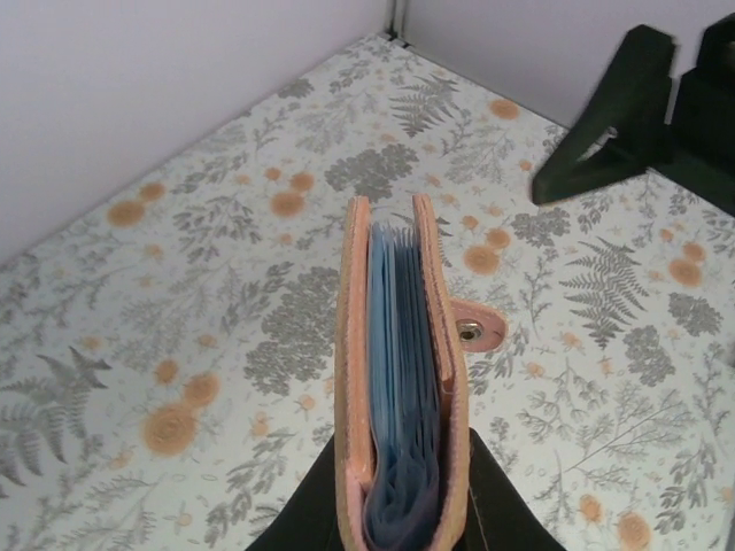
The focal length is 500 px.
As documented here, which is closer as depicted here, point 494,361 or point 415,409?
point 415,409

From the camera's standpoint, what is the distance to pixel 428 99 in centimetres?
73.4

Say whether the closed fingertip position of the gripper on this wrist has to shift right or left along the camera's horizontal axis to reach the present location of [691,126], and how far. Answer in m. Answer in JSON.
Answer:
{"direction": "right", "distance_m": 0.137}

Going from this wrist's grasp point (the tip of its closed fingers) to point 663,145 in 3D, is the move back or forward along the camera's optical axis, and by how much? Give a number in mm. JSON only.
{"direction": "forward", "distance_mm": 128}

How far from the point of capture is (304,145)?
0.66 meters

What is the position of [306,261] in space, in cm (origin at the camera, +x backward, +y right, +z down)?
(-55.5, -6.7, -1.6)

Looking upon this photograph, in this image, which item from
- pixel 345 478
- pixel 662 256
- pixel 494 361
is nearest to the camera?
pixel 345 478

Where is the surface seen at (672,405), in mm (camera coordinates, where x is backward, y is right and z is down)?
(-477, 306, 131)

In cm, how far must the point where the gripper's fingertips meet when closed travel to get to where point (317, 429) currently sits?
37.4

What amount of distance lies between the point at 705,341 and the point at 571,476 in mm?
234

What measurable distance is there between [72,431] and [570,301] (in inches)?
19.75

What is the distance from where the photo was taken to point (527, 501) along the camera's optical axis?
42.2 centimetres

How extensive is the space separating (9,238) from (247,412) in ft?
1.02

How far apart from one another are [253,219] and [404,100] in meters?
0.30

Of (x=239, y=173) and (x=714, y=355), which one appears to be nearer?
(x=714, y=355)

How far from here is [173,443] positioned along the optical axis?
43.9cm

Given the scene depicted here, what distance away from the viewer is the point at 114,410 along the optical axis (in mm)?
452

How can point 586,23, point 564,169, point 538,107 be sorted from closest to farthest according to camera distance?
point 564,169
point 586,23
point 538,107

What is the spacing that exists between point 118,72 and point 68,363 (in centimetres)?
29.4

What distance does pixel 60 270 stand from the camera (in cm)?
53.3

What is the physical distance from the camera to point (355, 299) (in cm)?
8.2

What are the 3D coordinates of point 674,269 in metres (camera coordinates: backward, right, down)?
(-0.576, 0.372, -0.008)

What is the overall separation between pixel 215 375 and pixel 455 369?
1.435 feet

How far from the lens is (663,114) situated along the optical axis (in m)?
0.21

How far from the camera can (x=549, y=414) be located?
46.7 centimetres

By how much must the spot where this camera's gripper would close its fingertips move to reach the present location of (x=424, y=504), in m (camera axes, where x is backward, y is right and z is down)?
(0.032, 0.000, -0.005)

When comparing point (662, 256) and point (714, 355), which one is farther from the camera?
point (662, 256)
